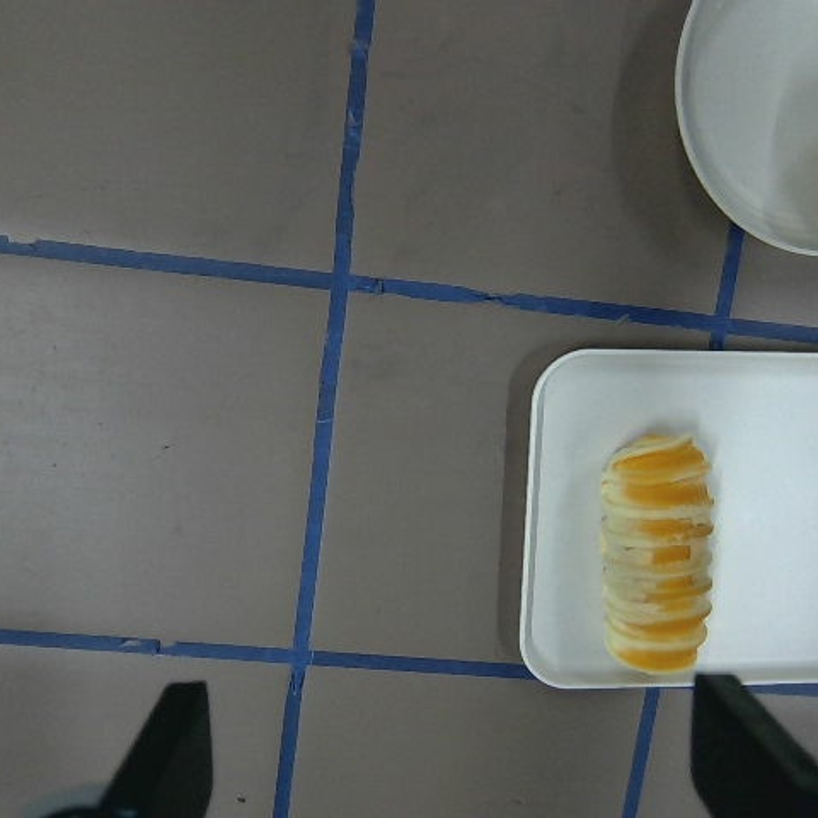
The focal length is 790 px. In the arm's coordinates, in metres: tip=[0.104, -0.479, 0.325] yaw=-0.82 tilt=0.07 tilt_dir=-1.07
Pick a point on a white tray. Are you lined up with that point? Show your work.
White tray: pixel (813, 442)
Spot straight below the gripper: (370, 444)
Error right in the picture ≈ 0.288 m
Error up in the picture ≈ -0.006 m
Picture right, in the arm's axes = (cos(yaw), sin(yaw)) = (cos(-0.82), sin(-0.82)) = (0.682, -0.731)
Picture up, in the arm's axes = (-sin(yaw), cos(yaw)) = (0.731, 0.682)
Move = error right × picture right + error up × picture up = 0.288 × (0.682, -0.731) + (-0.006) × (0.731, 0.682) = (0.192, -0.215) m
Target = tip + move = (0.104, -0.479) + (0.192, -0.215) = (0.296, -0.694) m
Distance to move = √(0.192² + (-0.215)²) = 0.288 m
Lined up (within 0.02 m)? 0.288 ≥ 0.02, so no
